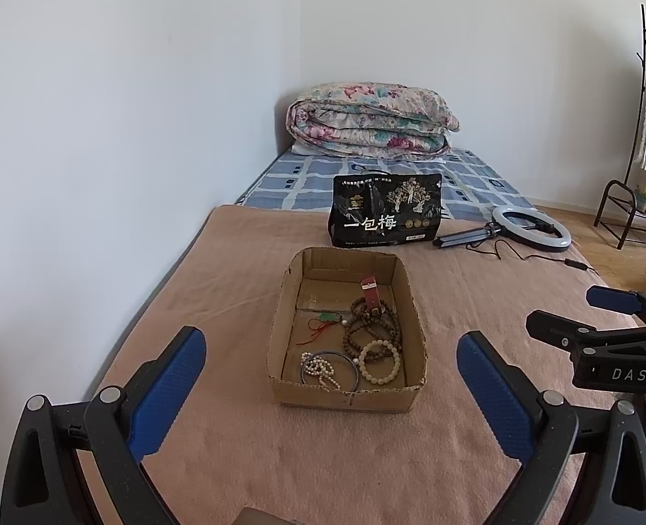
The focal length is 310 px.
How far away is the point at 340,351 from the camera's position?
39.9 cm

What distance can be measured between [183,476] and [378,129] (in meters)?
1.306

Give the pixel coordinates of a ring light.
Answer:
(531,227)

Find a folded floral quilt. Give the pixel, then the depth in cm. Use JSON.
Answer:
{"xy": [372, 120], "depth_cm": 117.5}

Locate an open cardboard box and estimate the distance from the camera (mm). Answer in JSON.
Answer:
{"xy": [290, 285], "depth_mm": 458}

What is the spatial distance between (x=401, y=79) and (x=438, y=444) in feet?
5.599

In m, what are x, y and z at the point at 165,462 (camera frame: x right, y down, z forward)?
(-0.174, 0.224, 0.251)

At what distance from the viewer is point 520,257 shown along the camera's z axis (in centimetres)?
59.9

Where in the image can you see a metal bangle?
(327,368)

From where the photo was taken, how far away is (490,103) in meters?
1.429

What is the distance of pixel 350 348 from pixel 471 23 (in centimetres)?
182.1

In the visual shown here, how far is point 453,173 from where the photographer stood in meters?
1.140

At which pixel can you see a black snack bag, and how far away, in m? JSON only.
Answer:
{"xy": [384, 217], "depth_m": 0.608}

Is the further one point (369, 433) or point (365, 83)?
point (365, 83)

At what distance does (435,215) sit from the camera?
62.4 cm

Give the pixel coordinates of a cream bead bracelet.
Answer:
(380, 360)

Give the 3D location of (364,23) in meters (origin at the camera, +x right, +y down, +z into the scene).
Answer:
(0.221, -1.285, 1.264)

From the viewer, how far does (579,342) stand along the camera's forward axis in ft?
0.396

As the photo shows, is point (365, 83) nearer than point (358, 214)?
No

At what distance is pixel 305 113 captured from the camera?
1158mm

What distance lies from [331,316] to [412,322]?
0.403 feet

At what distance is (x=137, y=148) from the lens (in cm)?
39.6

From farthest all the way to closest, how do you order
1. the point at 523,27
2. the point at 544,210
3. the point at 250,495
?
the point at 544,210, the point at 523,27, the point at 250,495
